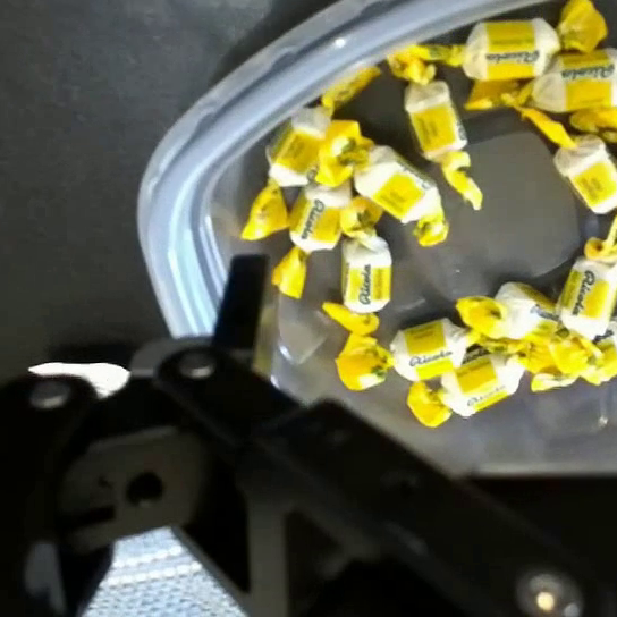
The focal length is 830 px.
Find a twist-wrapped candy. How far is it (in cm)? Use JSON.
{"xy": [482, 382], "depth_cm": 27.2}
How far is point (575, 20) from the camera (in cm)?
22.9
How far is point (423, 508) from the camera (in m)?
0.081
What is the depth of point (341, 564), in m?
0.085
